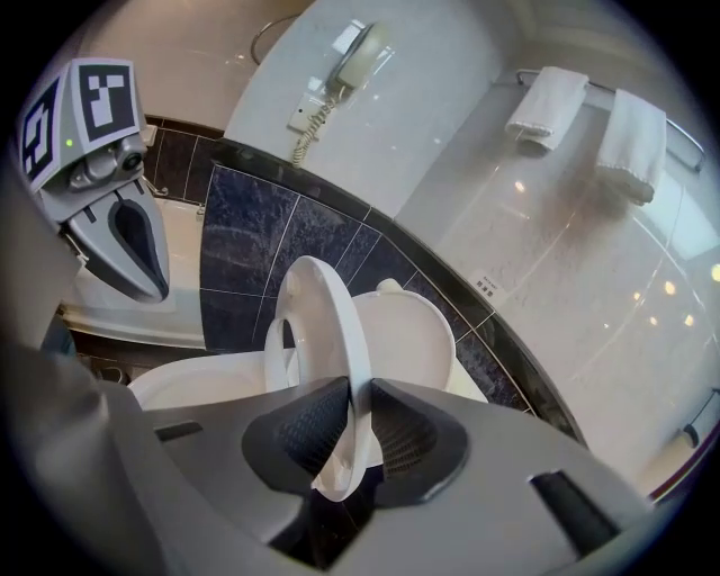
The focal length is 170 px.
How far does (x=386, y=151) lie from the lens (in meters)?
0.41

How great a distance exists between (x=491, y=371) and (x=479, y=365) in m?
0.03

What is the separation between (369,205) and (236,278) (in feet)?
1.69

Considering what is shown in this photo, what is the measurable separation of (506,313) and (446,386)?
242mm

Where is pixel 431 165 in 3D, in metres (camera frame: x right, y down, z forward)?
(0.249, -0.449, 0.494)

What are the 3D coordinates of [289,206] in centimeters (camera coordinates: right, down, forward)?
(-20.1, -24.4, 42.9)

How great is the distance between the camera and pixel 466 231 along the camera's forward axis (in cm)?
40.2

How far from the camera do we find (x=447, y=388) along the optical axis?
0.714 ft

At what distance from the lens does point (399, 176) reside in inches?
19.29

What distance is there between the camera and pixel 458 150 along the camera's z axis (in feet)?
1.36

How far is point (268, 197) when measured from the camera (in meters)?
0.39

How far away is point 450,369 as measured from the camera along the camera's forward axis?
225mm

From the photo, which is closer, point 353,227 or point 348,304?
point 348,304

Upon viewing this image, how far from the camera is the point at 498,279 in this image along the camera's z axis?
33.4cm

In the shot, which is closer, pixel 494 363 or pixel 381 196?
pixel 494 363

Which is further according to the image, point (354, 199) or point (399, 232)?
point (399, 232)

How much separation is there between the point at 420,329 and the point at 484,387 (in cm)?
25.5
